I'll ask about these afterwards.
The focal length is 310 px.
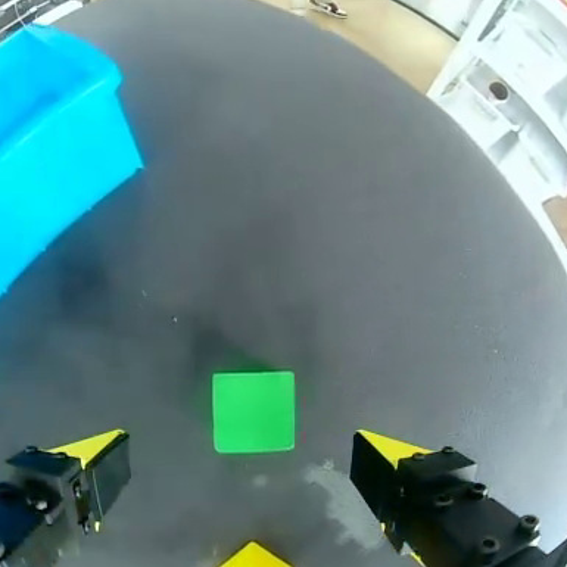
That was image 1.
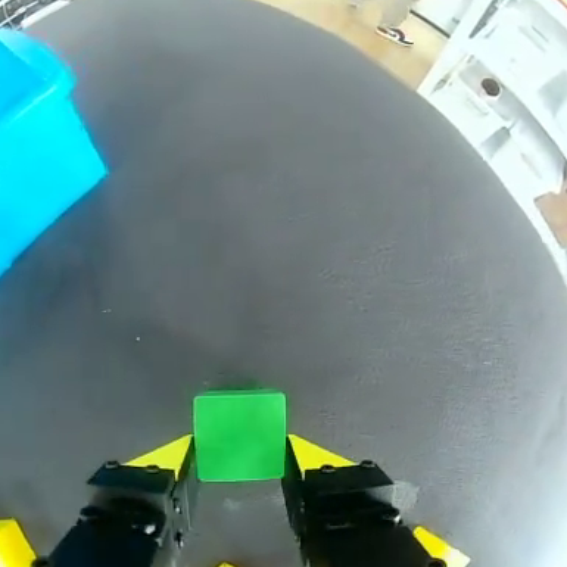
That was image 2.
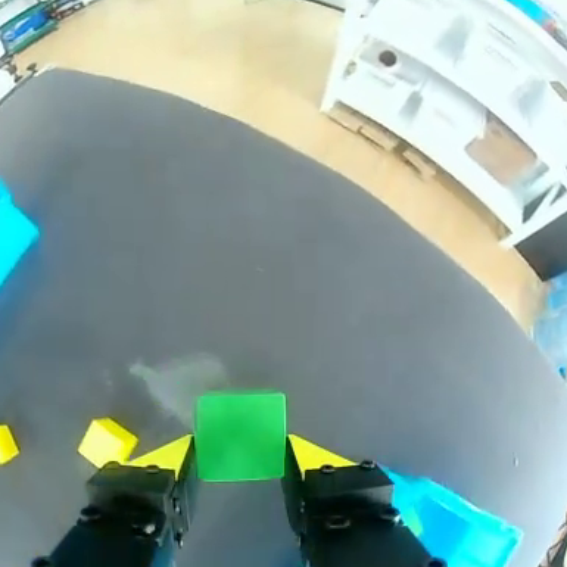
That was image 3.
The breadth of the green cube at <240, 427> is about 0.029 m.
